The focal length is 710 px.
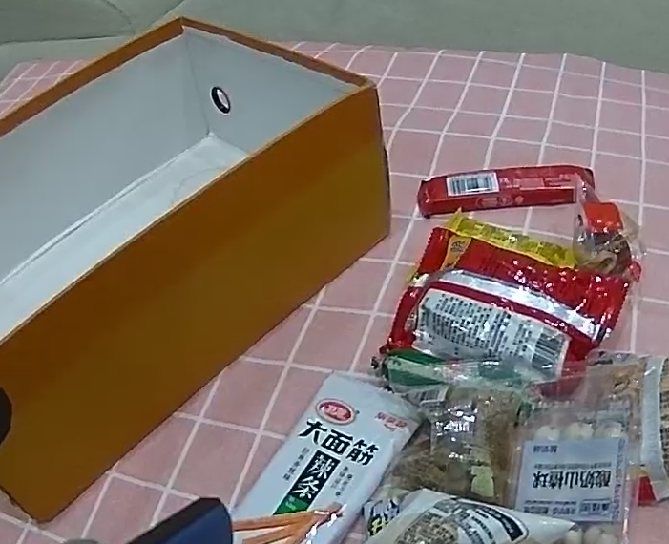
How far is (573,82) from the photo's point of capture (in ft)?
1.938

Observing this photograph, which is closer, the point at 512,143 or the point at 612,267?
the point at 612,267

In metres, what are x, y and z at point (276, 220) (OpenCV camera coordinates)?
(-0.032, -0.028, 0.394)

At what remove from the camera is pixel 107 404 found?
356 millimetres

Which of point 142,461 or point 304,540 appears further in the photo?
point 142,461

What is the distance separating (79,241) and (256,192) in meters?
0.215

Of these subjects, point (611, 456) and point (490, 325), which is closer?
point (611, 456)

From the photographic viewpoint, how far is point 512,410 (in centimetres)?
33.2

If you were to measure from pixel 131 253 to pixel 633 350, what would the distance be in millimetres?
275

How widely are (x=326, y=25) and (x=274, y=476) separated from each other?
1.746 ft

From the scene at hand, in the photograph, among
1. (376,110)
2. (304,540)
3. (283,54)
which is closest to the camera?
(304,540)

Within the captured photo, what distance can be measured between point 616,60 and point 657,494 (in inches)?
18.28

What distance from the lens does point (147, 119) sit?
1.780 feet

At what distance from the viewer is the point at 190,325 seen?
380 mm

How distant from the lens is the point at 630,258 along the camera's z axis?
0.406m

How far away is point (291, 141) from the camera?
37.5 centimetres

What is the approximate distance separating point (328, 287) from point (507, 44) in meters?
0.356

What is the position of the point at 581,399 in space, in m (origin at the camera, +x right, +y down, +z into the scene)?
(0.119, 0.061, 0.328)

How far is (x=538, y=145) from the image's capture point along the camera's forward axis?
20.45 inches

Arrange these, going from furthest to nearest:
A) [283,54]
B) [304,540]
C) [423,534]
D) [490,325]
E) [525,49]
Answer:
[525,49] → [283,54] → [490,325] → [304,540] → [423,534]

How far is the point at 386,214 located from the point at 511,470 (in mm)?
202

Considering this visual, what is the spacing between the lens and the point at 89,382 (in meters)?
0.342

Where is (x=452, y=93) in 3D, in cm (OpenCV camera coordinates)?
(9.7, -15.4, 59.5)
